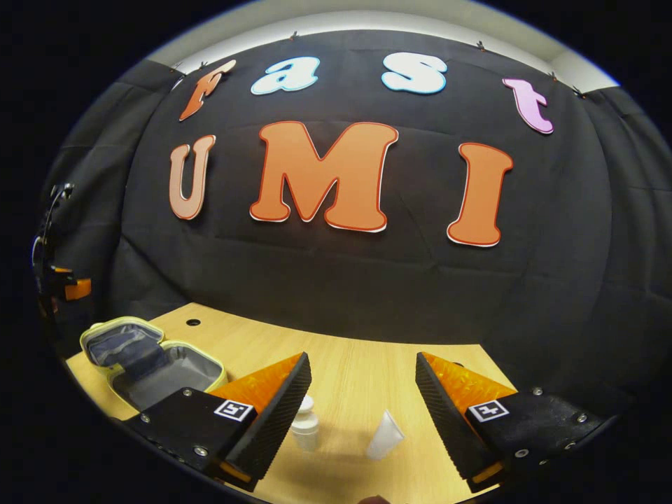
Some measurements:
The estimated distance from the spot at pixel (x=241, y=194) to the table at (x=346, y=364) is 580 millimetres.
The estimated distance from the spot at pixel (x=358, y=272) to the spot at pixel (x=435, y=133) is 450 millimetres.
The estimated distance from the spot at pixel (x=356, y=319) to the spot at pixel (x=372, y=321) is 46 millimetres.
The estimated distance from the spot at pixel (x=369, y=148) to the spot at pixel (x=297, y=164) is 181 millimetres.
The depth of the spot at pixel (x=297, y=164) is 512 millimetres.
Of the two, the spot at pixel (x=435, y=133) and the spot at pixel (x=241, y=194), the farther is the spot at pixel (x=241, y=194).
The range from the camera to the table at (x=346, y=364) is 506 millimetres.
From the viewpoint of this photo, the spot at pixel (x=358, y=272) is 560 millimetres away.
